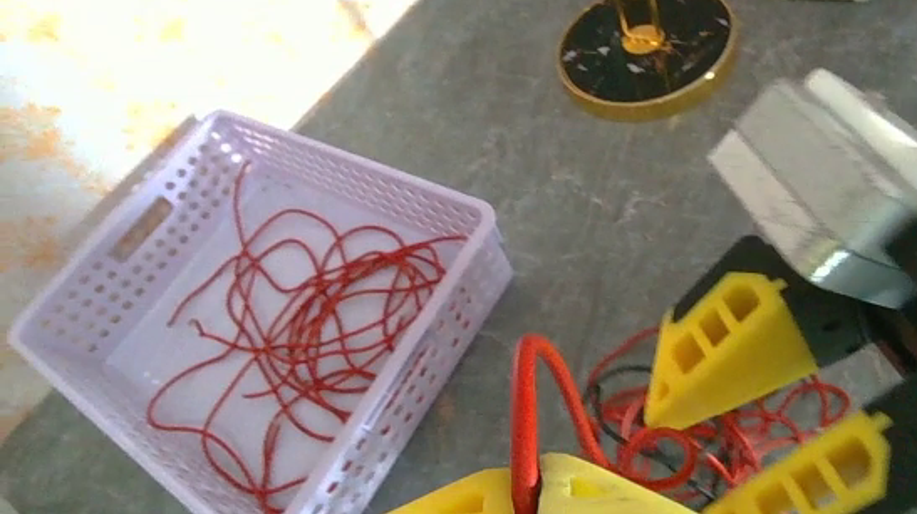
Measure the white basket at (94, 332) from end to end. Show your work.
True size ≈ 25.4 cm
Endpoints: (145, 470), (392, 169)
Size in the image = √((392 − 145)² + (470 − 169)²) = 389 px
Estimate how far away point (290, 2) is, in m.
0.641
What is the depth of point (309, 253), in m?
0.572
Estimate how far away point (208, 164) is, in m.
0.605
